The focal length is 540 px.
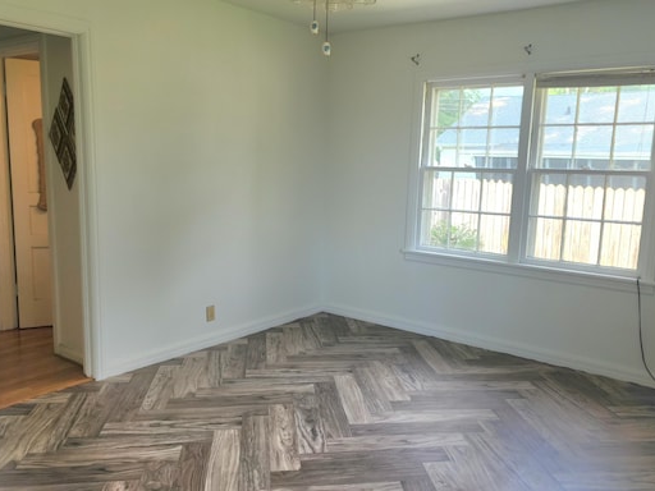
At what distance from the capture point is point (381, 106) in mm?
4612

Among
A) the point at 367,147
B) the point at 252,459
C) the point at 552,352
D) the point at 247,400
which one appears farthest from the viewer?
the point at 367,147

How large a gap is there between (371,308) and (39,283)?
9.38 feet

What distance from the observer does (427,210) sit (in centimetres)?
456

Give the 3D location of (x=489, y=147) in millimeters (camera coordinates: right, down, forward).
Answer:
(1260, -761, 4161)

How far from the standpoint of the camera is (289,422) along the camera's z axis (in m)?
3.04

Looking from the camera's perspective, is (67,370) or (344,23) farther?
(344,23)

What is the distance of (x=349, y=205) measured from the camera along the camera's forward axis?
16.2 ft

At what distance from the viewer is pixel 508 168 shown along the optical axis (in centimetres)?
407

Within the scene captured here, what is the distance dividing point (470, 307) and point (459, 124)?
1480 mm

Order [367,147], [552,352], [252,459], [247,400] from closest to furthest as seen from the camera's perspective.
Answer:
[252,459], [247,400], [552,352], [367,147]

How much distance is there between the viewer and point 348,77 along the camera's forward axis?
188 inches

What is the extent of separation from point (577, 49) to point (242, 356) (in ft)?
10.5

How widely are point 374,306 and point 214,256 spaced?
1.58 metres

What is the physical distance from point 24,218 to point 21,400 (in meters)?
1.79

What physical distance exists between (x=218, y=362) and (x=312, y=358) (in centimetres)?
69

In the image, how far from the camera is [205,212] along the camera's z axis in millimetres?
4015

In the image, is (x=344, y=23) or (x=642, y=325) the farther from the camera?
(x=344, y=23)

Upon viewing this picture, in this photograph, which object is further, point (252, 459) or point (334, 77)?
point (334, 77)

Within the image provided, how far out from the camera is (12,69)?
13.7 ft

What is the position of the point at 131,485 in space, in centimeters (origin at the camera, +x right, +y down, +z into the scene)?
(-88, 108, 242)

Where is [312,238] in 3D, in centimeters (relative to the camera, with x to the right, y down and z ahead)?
(-14, -7, 502)

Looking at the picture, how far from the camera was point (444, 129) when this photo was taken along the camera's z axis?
439 centimetres
